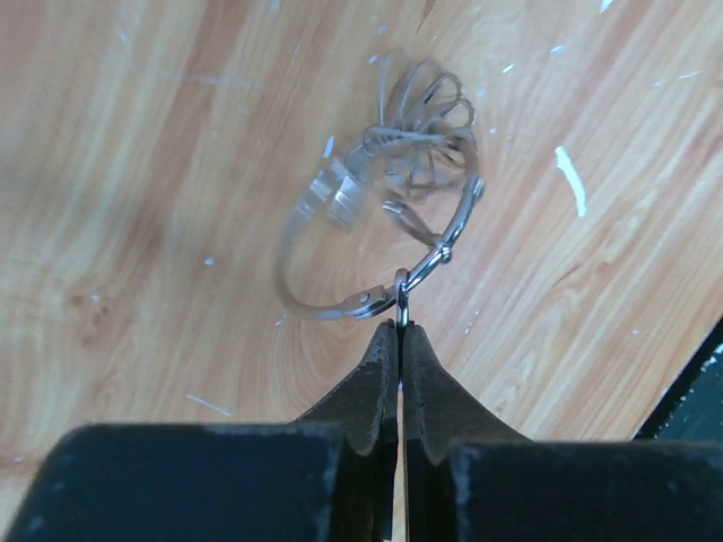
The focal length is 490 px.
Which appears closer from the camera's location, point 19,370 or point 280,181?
point 280,181

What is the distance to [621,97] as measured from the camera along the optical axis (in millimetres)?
198

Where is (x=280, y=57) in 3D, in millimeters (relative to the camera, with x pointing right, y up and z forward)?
(-30, 82, 190)

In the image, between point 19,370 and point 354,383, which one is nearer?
point 354,383

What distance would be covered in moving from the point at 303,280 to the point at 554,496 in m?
0.192

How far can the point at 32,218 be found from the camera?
20.7 centimetres

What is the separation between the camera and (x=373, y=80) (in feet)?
0.635

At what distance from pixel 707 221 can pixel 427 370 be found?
0.193 metres

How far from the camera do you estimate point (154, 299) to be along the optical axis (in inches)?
8.62

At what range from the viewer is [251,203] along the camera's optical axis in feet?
0.681

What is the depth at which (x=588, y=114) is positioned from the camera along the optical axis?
0.654 ft

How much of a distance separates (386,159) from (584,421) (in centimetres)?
17.1

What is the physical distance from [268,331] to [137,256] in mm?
63

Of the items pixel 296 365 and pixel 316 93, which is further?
pixel 296 365

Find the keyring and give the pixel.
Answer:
(371, 300)

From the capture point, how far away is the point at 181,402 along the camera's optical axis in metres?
0.235

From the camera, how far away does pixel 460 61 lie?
0.630 ft

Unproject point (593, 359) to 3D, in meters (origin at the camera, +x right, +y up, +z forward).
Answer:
(0.117, -0.045, 0.236)
